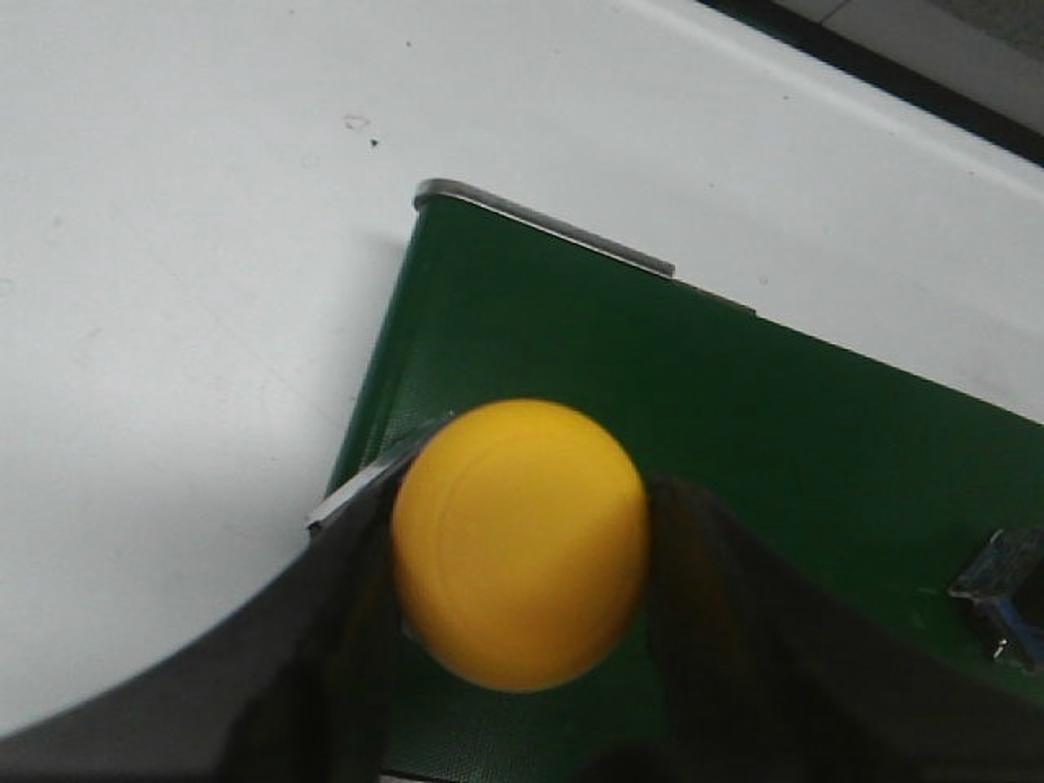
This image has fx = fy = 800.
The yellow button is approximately 3.7 cm in width.
